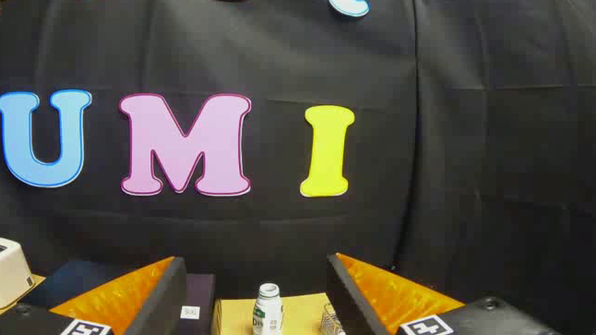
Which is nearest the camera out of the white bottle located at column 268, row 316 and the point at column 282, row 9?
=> The closer one is the white bottle located at column 268, row 316.
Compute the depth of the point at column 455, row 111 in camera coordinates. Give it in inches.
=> Approximately 33.9 in.
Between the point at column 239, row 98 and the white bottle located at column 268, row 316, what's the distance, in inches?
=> Close to 24.7 in.
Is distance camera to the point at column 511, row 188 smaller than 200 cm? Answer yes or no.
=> yes
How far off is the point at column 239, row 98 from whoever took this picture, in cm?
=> I'd say 80.0 cm.
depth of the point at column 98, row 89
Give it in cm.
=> About 67.0 cm from the camera.
